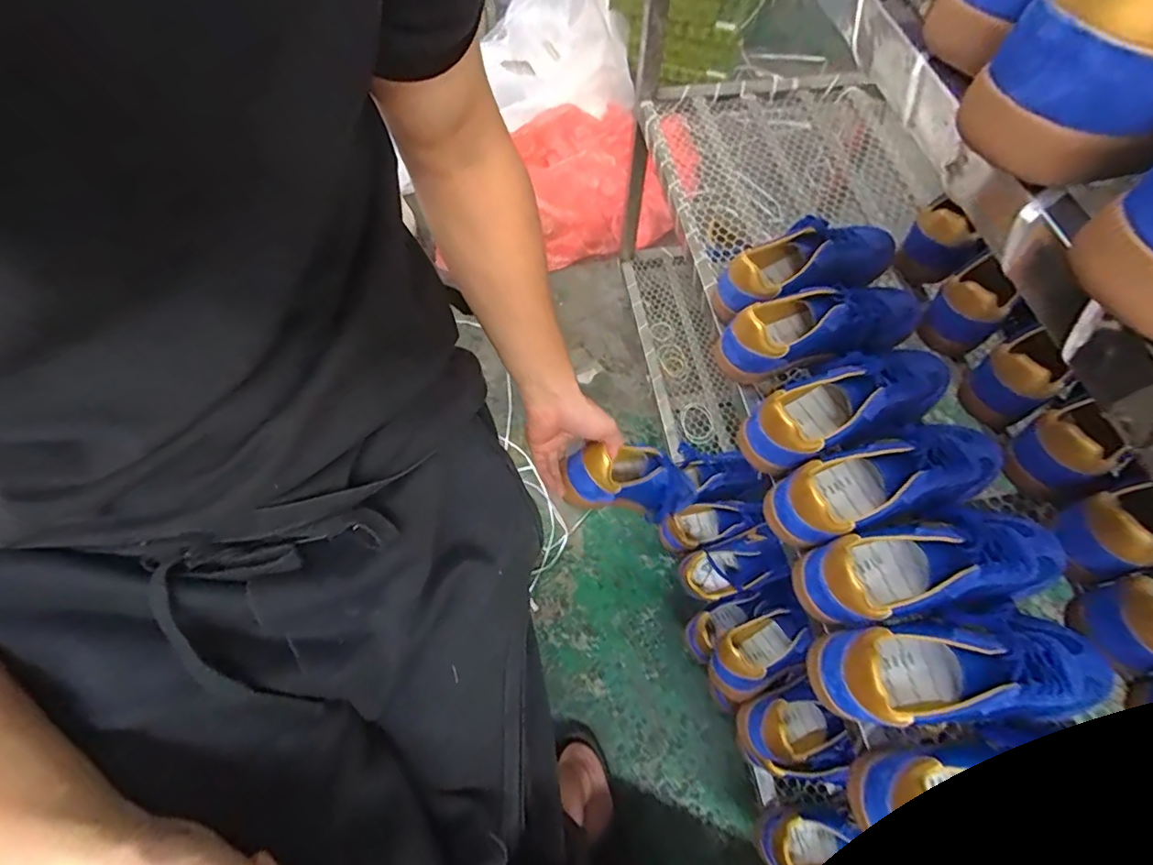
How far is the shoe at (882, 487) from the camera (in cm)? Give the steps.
Edges: (763, 516), (999, 446)
Physical size across the line of sight ≈ 24.6 cm
Size in the image = √((999 − 763)² + (516 − 446)²) = 246 px
Focal length ≈ 520 px
Distance = focal length × physical size / size in the image = 520 × 24.6 / 246 = 52.0 cm
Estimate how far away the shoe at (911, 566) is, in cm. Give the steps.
Edges: (793, 589), (1059, 542)
Physical size across the line of sight ≈ 24.8 cm
Size in the image = √((1059 − 793)² + (589 − 542)²) = 270 px
Distance = focal length × physical size / size in the image = 520 × 24.8 / 270 = 47.8 cm
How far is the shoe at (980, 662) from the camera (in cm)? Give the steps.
Edges: (806, 676), (1107, 661)
Physical size across the line of sight ≈ 25.5 cm
Size in the image = √((1107 − 806)² + (676 − 661)²) = 301 px
Distance = focal length × physical size / size in the image = 520 × 25.5 / 301 = 44.1 cm
